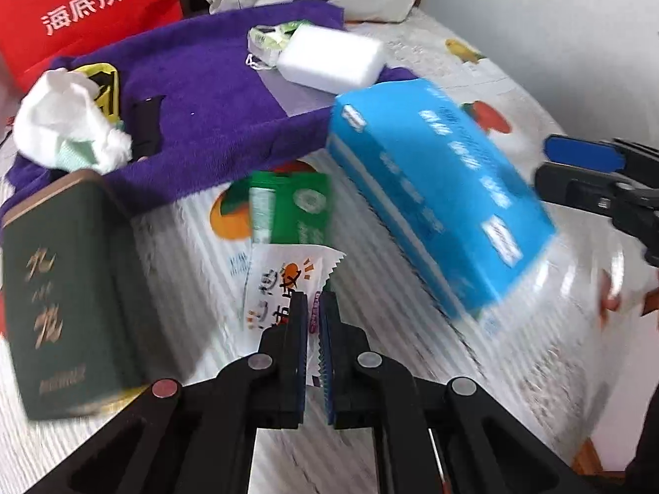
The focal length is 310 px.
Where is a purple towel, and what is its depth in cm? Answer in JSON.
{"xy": [237, 119], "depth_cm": 23.3}
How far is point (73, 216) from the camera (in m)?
0.117
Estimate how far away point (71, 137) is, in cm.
16.1
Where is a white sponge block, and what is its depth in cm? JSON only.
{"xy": [333, 61], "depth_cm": 21.6}
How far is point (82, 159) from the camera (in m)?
0.168
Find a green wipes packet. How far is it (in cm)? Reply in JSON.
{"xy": [289, 204], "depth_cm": 19.7}
